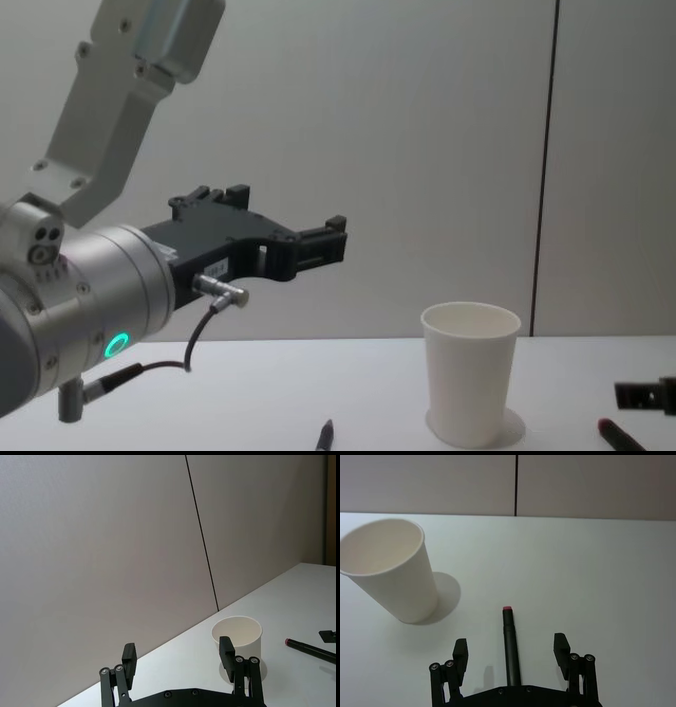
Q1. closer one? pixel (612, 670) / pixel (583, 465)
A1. It looks like pixel (612, 670) is nearer.

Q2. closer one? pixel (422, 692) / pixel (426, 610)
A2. It looks like pixel (422, 692) is nearer.

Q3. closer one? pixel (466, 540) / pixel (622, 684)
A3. It looks like pixel (622, 684) is nearer.

